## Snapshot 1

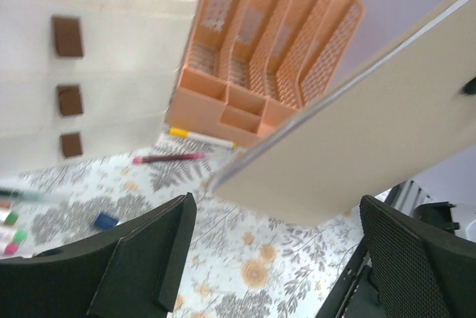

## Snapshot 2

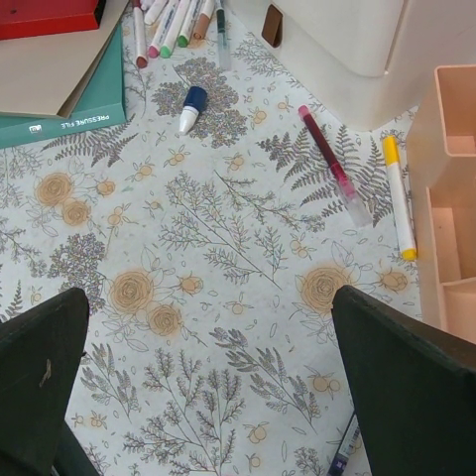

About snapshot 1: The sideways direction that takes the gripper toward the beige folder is right.
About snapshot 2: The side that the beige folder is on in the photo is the left.
